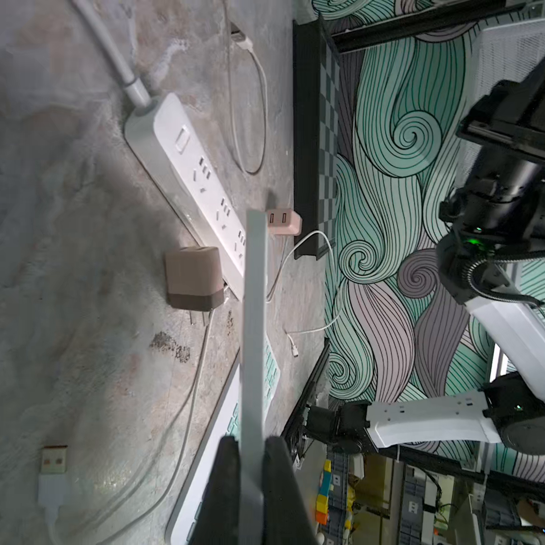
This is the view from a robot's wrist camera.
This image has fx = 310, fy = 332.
If one sentence says the loose USB plug is not left of centre and another says the loose USB plug is not right of centre, which sentence is correct, the first or the second?
the second

To carry something from the loose USB plug over to the brown charger, which direction in the camera image does the arm travel, left or right?
right

